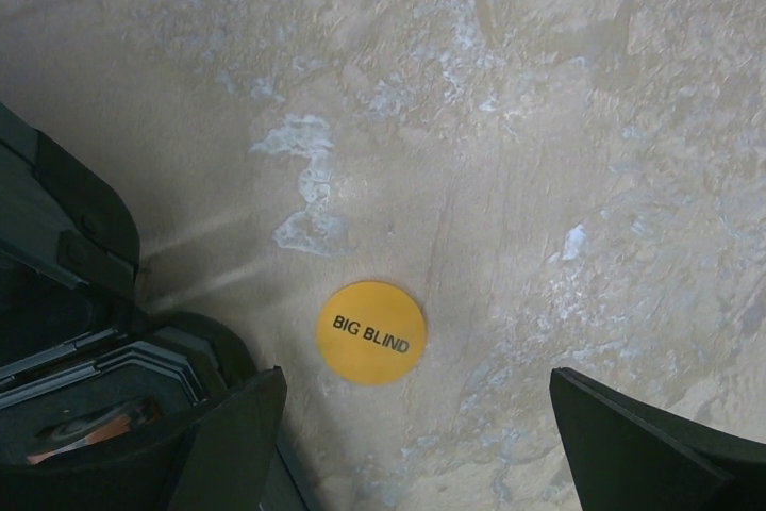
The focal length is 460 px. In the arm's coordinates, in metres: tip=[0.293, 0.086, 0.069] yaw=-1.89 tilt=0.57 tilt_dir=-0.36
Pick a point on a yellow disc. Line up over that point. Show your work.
Yellow disc: pixel (371, 325)
Going straight down, the gripper lands at: (414, 321)
Error right in the picture ≈ -0.019 m
Error up in the picture ≈ -0.001 m
Picture right, in the arm's axes = (cos(yaw), sin(yaw)) = (cos(-1.89), sin(-1.89)) = (-0.314, -0.949)
Picture up, in the arm's axes = (-sin(yaw), cos(yaw)) = (0.949, -0.314)
Move = error right × picture right + error up × picture up = -0.019 × (-0.314, -0.949) + (-0.001) × (0.949, -0.314) = (0.005, 0.018) m
Target = tip + move = (0.293, 0.086) + (0.005, 0.018) = (0.298, 0.104) m
Distance to move = √(0.005² + 0.018²) = 0.019 m
Lined up to begin with (within 0.02 m)? 0.019 < 0.02, so yes
